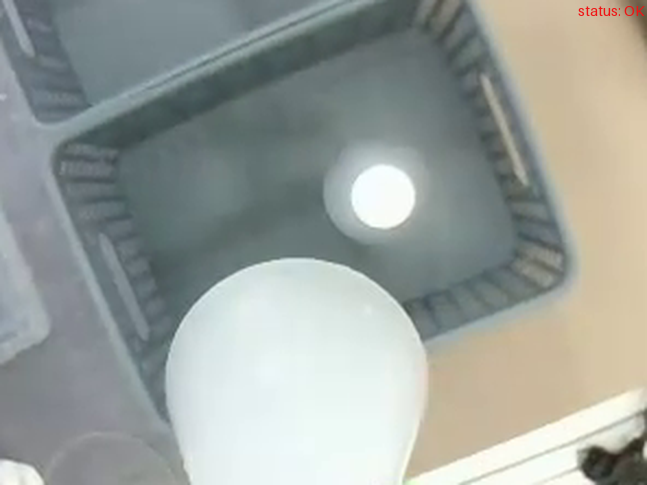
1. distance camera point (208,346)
20.6 cm
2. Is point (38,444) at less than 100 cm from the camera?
no
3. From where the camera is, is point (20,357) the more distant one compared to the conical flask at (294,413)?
yes
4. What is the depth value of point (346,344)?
19.9 cm
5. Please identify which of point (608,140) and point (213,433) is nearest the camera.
point (213,433)
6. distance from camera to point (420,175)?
61.8 cm
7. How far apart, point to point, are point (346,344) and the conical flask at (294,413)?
3.4 cm
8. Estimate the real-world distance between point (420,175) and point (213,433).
46.7 cm
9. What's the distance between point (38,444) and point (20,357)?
19.4 cm
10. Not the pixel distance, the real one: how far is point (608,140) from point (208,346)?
50.4 cm
